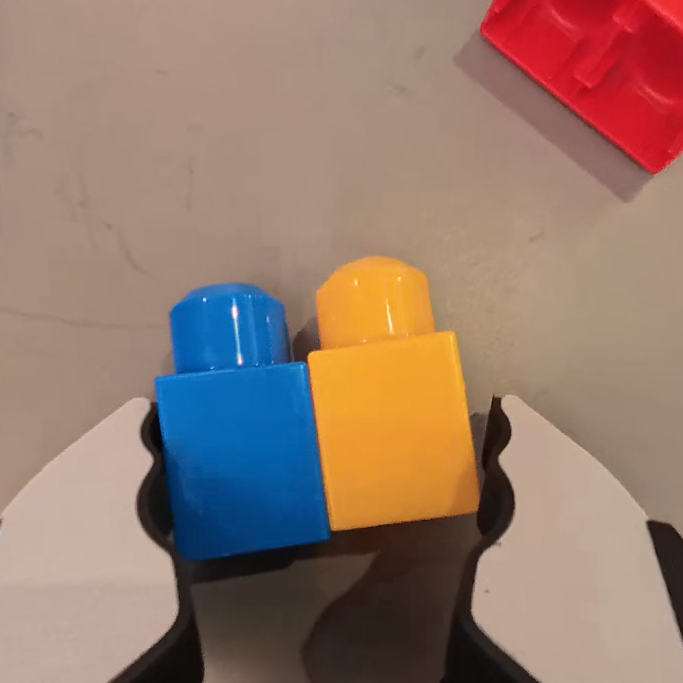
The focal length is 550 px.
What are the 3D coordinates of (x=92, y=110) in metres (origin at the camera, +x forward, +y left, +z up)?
(0.161, 0.068, 0.059)

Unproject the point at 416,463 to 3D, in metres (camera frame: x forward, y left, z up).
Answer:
(0.112, -0.015, -0.027)

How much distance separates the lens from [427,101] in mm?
169

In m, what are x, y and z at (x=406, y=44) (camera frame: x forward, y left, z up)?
(0.172, -0.017, 0.079)

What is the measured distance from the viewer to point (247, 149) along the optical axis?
0.162 meters

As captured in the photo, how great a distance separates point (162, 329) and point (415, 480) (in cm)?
7.9

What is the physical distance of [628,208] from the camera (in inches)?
6.48

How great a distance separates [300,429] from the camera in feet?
0.372

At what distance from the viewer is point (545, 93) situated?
171 millimetres

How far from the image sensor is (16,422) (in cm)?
13.9

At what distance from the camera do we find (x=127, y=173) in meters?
0.158

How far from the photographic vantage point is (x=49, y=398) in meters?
0.141

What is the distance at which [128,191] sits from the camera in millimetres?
157
